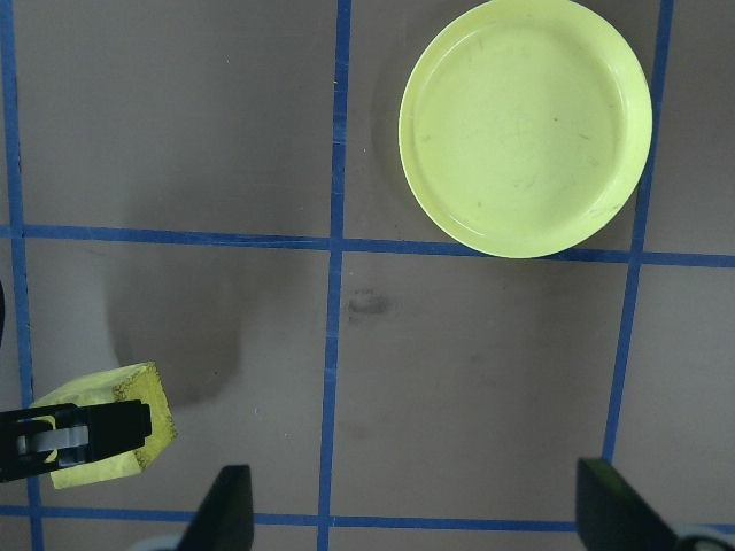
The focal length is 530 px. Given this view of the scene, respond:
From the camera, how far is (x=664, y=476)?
45.6 centimetres

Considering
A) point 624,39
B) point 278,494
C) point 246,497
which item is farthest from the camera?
point 278,494

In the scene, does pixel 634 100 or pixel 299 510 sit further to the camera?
pixel 299 510

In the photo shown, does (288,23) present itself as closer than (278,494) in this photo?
Yes

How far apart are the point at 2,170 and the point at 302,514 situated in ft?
1.189

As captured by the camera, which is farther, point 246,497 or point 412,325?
point 412,325

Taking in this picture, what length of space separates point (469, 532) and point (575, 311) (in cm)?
21.2

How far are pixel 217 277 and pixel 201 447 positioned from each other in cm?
14.5

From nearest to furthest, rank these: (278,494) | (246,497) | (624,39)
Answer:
(246,497) → (624,39) → (278,494)

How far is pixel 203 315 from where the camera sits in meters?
0.421

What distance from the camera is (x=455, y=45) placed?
384 millimetres

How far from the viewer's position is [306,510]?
17.82 inches

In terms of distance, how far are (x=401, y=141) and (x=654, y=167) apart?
7.81 inches

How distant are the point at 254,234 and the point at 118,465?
0.183 metres

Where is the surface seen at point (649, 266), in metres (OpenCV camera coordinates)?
(0.221, -0.006, 0.423)

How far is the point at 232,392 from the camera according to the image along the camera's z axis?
0.433 metres

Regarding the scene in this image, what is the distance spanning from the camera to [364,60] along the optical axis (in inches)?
15.36

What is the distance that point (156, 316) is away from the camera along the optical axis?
420 millimetres

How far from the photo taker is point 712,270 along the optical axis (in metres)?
0.425

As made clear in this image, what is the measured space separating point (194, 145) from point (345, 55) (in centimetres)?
13.0

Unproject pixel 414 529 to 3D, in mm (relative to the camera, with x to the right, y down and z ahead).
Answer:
(36, 220, 458)

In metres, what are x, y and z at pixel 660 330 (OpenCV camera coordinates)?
(0.236, 0.045, 0.433)

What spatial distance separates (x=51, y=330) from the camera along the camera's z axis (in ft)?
1.377
